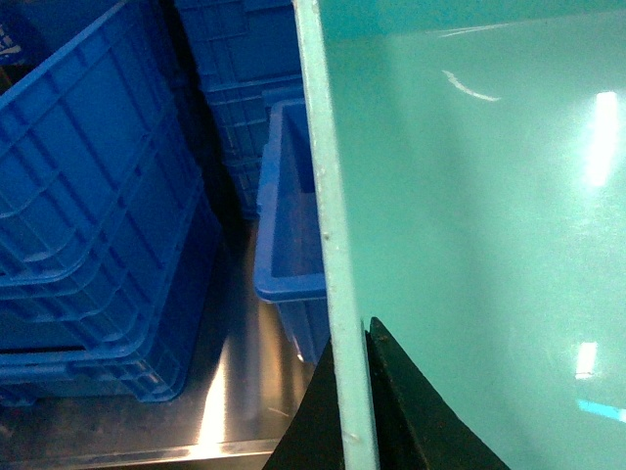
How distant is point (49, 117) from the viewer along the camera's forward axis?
0.391 m

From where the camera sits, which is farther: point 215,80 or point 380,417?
point 215,80

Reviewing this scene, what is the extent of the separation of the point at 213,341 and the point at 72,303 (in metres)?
0.288

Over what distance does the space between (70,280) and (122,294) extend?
85 millimetres

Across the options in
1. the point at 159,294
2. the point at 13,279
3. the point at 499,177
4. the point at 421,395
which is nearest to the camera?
the point at 421,395

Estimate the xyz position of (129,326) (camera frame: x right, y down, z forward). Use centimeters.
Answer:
(-25.2, 10.5, 51.4)

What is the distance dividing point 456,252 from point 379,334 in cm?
8.4

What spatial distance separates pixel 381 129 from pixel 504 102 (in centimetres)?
5.5

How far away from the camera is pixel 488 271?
15.6 cm

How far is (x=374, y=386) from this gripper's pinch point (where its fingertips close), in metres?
0.020

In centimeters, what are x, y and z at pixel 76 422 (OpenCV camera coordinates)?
(-38.8, 27.7, 62.1)

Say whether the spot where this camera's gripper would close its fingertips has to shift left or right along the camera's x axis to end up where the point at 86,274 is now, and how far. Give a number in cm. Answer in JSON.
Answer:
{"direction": "left", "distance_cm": 27.0}

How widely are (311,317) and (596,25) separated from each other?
0.294m

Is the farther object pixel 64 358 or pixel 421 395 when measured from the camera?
pixel 64 358

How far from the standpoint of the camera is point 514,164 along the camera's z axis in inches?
6.59

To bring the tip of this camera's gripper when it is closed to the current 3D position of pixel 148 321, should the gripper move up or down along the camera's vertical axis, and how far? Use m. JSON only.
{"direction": "down", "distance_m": 0.082}

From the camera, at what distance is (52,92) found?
0.398m

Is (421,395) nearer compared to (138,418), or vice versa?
(421,395)

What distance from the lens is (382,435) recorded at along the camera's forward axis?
0.246 feet

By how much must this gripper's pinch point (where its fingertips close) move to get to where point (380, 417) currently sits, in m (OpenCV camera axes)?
(0.002, 0.011, -0.023)

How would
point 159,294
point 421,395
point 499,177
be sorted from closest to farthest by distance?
1. point 421,395
2. point 499,177
3. point 159,294

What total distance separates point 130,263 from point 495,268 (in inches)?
19.00

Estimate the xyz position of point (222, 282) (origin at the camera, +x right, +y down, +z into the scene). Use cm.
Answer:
(-19.2, 6.9, 75.0)

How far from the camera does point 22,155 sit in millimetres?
365

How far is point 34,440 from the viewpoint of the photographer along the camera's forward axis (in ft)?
1.990

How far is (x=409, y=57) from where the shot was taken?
0.572 ft

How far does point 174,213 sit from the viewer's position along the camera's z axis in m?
0.633
